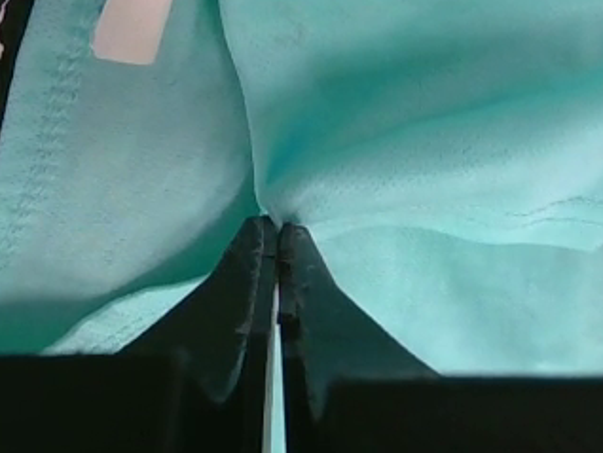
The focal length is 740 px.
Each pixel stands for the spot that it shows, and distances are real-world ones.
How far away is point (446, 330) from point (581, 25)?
0.103m

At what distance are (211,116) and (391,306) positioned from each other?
0.281 ft

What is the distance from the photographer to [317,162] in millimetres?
159

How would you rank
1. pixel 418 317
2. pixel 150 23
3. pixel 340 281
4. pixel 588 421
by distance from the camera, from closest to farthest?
pixel 588 421 → pixel 150 23 → pixel 340 281 → pixel 418 317

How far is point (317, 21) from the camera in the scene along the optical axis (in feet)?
0.513

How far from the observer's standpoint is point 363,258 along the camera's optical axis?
0.205 meters

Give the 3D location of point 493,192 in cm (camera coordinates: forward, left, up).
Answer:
(17.9, -4.6, 0.8)

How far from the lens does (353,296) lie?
0.694ft

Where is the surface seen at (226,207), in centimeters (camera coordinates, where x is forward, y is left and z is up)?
(18.2, 1.8, 0.5)

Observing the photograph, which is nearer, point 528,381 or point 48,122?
point 528,381

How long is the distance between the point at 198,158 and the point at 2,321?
5.9 centimetres

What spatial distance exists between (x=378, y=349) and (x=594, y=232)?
0.485ft

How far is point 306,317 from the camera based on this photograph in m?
0.096

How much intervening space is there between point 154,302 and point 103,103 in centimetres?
5.3

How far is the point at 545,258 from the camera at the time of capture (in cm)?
23.8

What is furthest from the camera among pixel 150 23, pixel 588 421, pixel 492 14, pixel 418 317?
pixel 418 317

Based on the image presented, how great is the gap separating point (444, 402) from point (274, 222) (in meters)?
0.121

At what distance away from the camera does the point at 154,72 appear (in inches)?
6.20

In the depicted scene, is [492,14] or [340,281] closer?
[492,14]

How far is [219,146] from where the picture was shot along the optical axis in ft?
0.568

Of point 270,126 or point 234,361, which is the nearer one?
point 234,361

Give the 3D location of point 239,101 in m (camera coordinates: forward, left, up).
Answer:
(0.169, 0.014, 0.029)

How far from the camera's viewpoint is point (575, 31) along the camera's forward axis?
0.182m
